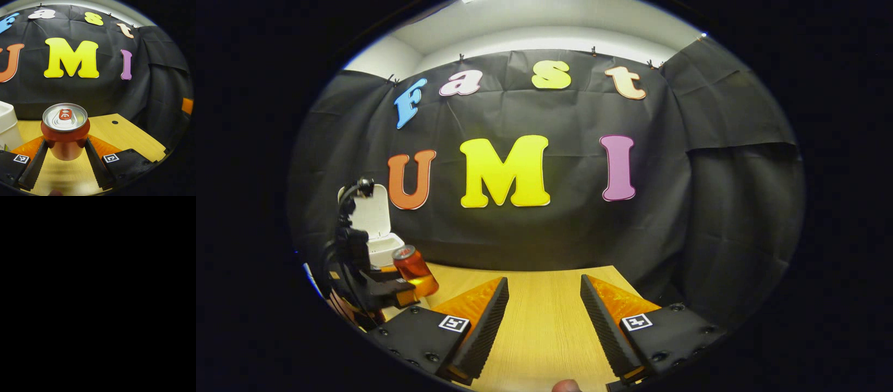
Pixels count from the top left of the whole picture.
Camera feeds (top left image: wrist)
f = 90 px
depth to the point at x=99, y=75:
55.6 centimetres
depth to the point at x=41, y=82:
40.1 centimetres
depth to the orange-red pop can at pixel x=65, y=133:
8.1 centimetres
depth to the point at x=70, y=125:
8.6 centimetres
depth to the point at x=127, y=51:
61.2 centimetres
depth to the point at x=96, y=106:
62.1 centimetres
